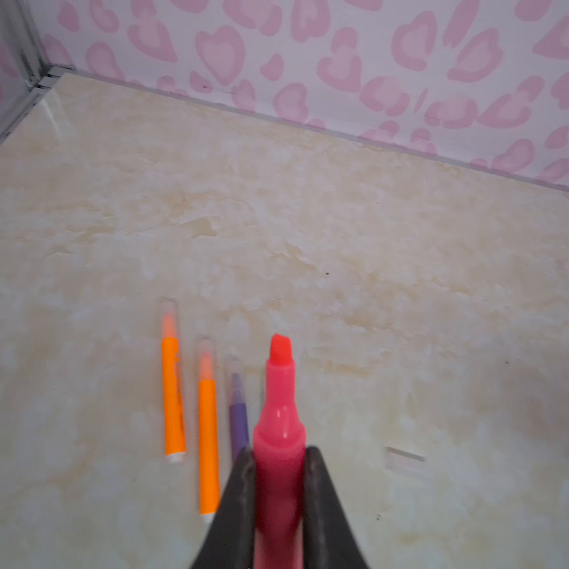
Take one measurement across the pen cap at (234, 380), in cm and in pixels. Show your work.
Real size ≈ 4.1 cm
Endpoints: (232, 356), (237, 403)
Size in the image = √((237 − 232)² + (403 − 356)²) = 47 px
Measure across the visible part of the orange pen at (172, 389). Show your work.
Real size ≈ 14.0 cm
Endpoints: (168, 300), (176, 461)
Size in the image = √((176 − 168)² + (461 − 300)²) = 161 px
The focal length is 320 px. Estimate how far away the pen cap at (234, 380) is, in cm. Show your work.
Distance = focal length × real size ÷ size in the image = 320 × 4.1 ÷ 47 = 27.9 cm
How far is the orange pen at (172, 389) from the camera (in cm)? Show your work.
Distance = focal length × real size ÷ size in the image = 320 × 14.0 ÷ 161 = 27.8 cm
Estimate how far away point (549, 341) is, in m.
0.373
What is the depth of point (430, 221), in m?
0.441
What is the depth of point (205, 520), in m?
0.242
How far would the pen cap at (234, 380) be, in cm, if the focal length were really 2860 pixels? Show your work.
Distance = focal length × real size ÷ size in the image = 2860 × 4.1 ÷ 47 = 249.5 cm
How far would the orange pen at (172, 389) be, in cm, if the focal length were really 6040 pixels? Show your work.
Distance = focal length × real size ÷ size in the image = 6040 × 14.0 ÷ 161 = 525.2 cm
